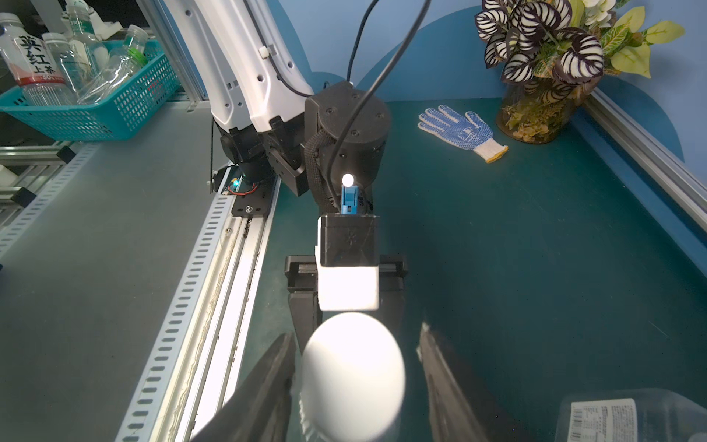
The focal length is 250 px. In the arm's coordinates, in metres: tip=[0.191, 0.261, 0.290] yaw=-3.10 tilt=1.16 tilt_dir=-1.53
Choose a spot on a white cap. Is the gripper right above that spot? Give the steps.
White cap: at (354, 374)
Spot straight below the gripper: (367, 350)
Offset right in the picture ≈ -0.005 m
Offset up in the picture ≈ -0.009 m
Picture right, in the arm's axes = (cos(yaw), sin(yaw)) = (cos(-3.10), sin(-3.10)) = (-0.999, -0.042)
Picture up, in the arm's axes = (-sin(yaw), cos(yaw)) = (0.042, -0.999)
Move = offset right × picture right + offset up × picture up = -0.005 × (-0.999, -0.042) + (-0.009) × (0.042, -0.999) = (0.005, 0.009) m
Target = tip + move = (0.191, 0.261) + (0.005, 0.009) = (0.196, 0.270) m
Distance to move = √(0.005² + 0.009²) = 0.010 m
Lined up (within 0.02 m)? 0.010 < 0.02, so yes
